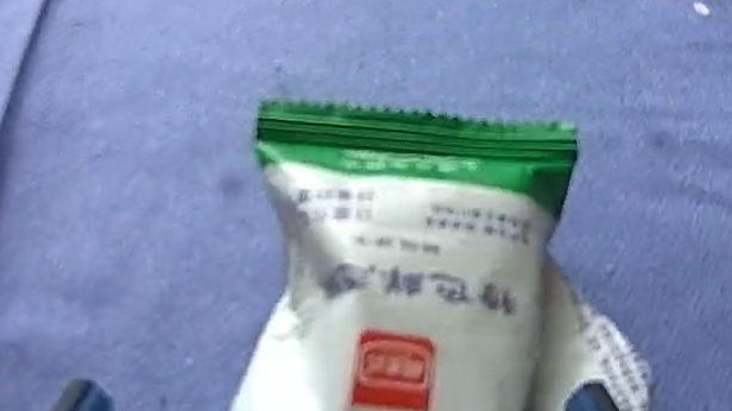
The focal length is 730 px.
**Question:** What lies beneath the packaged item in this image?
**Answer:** The packaged item is above a blue, fabric-like surface.

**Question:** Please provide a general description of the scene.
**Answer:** A white packet with a green crimped end, dark printed characters and a red mark is seen against a blue, fabric-like surface. Part of another pale item with printing is visible beside the packet. Dark tips appear at the lower edge of the view, and a small white speck is near the upper right corner.

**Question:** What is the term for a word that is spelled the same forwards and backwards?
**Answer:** Such a word is called a palindrome.

**Question:** Is the red square label at x=392, y=374 small enough across to fit a 1 inch opening? Return a boolean.
**Answer:** True

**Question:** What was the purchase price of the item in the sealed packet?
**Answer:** The photo cannot show that.

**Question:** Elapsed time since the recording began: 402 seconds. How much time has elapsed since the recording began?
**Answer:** 402 seconds.

